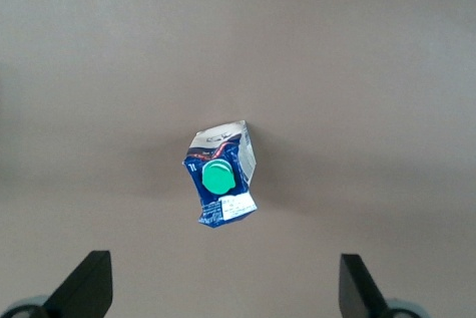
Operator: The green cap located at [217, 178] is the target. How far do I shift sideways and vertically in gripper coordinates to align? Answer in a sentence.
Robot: It's 2.4 centimetres left and 2.2 centimetres down in the gripper's frame.
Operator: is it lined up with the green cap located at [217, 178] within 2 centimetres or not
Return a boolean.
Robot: false
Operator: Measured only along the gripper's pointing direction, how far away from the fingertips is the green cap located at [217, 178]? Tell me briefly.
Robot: 22.4 centimetres along the approach axis.
